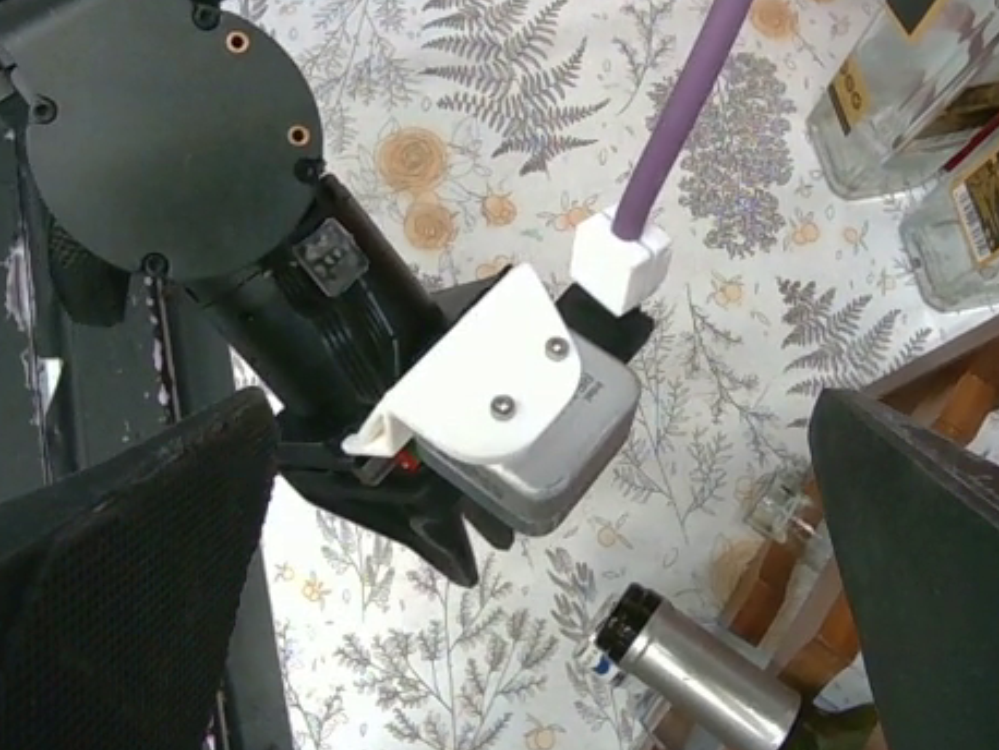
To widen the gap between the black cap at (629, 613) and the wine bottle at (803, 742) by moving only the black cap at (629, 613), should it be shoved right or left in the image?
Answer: Left.
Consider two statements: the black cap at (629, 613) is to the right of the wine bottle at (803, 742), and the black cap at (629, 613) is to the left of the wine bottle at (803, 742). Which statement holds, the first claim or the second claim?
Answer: The second claim.
